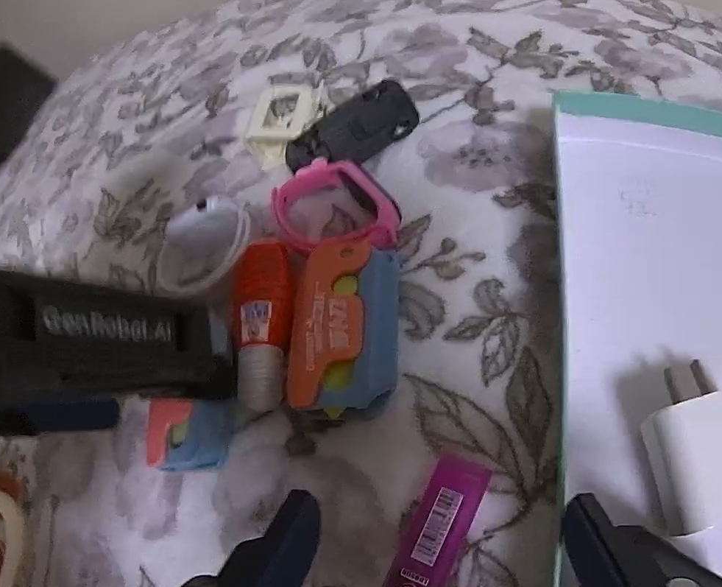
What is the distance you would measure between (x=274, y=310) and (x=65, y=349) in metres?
0.107

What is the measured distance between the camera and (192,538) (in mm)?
159

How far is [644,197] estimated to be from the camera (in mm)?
179

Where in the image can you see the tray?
(575, 375)

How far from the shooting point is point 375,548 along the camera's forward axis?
0.139 metres

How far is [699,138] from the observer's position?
178 millimetres

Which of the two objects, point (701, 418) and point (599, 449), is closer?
point (701, 418)

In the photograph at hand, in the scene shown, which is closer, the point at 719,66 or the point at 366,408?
the point at 366,408

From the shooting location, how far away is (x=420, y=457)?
15.2 cm

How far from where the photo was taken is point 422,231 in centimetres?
20.3

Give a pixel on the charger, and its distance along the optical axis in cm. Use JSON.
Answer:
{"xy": [713, 456], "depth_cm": 9.7}

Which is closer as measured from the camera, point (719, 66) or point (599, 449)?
point (599, 449)

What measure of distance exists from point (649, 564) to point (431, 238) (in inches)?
6.20

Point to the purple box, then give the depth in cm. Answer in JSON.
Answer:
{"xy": [422, 566], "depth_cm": 12.3}

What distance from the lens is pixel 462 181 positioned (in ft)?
0.696

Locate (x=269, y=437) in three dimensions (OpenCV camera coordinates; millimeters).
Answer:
(-38, 56, 172)

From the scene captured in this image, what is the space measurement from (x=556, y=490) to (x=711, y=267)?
119mm

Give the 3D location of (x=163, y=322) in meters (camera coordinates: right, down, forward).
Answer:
(-0.049, 0.005, 0.103)

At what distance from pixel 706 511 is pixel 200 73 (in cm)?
46.9

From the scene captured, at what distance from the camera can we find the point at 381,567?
0.135 m
